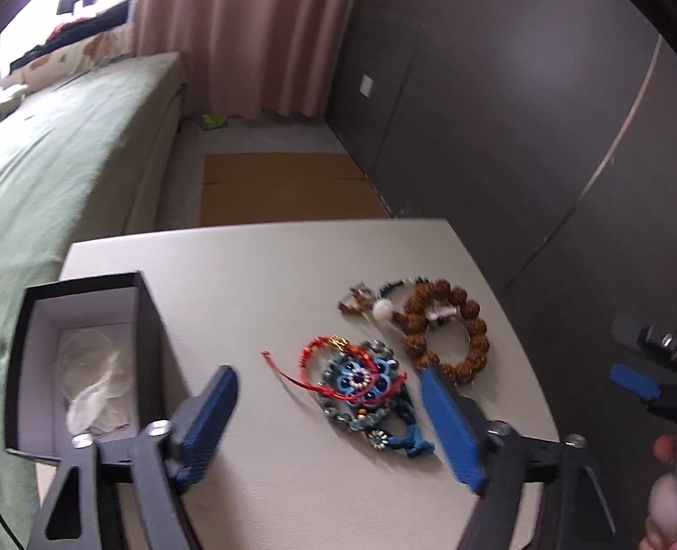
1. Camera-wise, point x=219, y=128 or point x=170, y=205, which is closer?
Point x=170, y=205.
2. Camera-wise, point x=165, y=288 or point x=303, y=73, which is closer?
Point x=165, y=288.
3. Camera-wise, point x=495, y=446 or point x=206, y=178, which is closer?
Point x=495, y=446.
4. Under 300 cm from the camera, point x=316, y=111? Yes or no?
Yes.
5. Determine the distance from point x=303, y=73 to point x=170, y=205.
96.3 cm.
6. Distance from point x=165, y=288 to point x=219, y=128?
141.3 cm.
